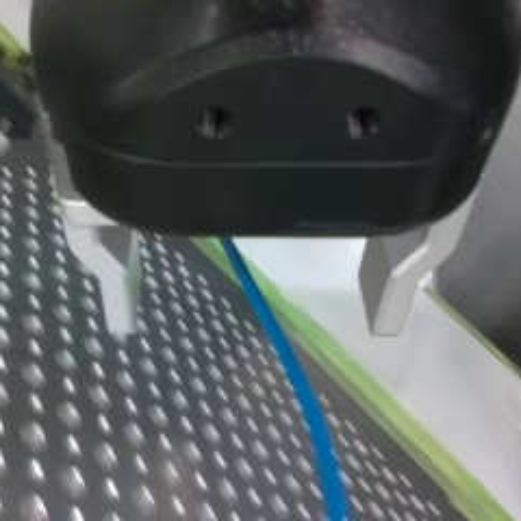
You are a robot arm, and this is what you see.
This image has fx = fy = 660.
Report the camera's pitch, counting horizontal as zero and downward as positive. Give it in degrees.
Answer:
19 degrees
